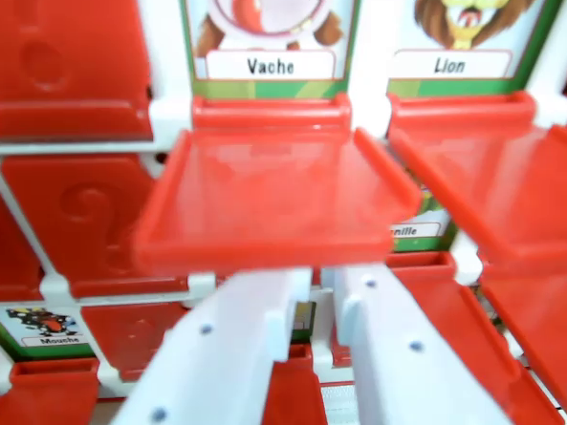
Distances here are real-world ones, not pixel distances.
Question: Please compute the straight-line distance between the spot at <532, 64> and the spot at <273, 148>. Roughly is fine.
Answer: I'd say 5 centimetres.

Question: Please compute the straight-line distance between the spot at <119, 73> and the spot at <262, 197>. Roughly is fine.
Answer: I'd say 3 centimetres.

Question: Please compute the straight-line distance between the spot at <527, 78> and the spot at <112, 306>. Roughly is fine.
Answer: I'd say 10 centimetres.

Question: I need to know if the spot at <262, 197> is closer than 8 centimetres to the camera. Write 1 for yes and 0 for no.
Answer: 1

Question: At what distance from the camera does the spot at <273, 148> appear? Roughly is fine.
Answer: Approximately 5 centimetres.

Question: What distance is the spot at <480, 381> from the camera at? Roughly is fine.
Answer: Approximately 6 centimetres.

